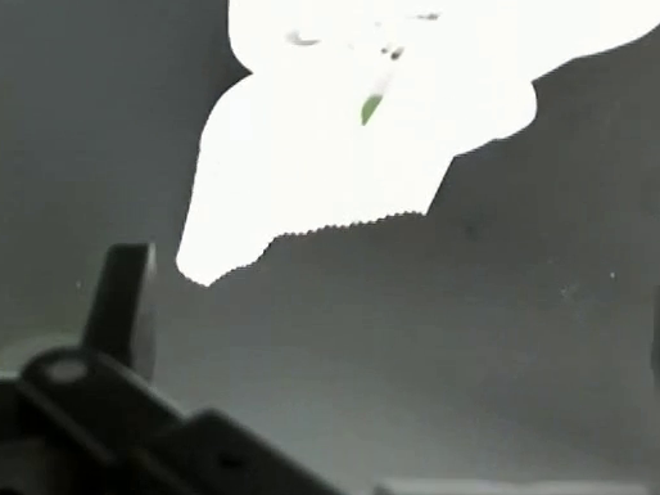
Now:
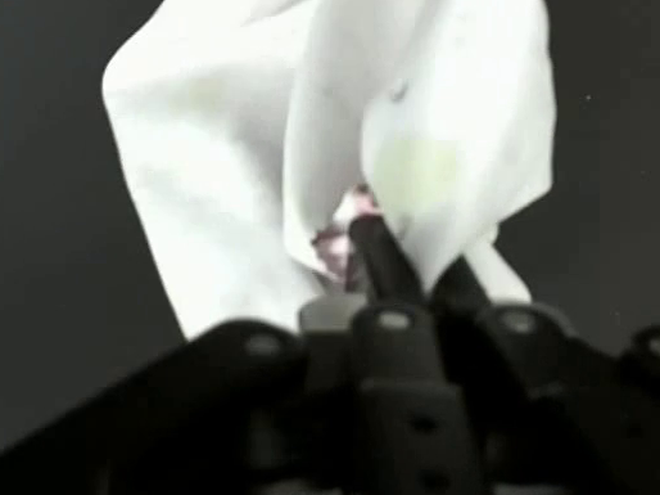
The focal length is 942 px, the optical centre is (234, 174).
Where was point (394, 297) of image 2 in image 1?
on the gripper
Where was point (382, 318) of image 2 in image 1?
on the gripper
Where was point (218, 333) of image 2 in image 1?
on the gripper
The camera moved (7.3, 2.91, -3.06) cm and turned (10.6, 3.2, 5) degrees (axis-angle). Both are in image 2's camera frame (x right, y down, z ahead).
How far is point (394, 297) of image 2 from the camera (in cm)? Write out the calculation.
In image 1: it moves with the camera, so can't triangulate
Estimated depth: about 13.8 cm
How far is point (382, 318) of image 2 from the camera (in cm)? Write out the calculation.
In image 1: it moves with the camera, so can't triangulate
Estimated depth: about 12.8 cm
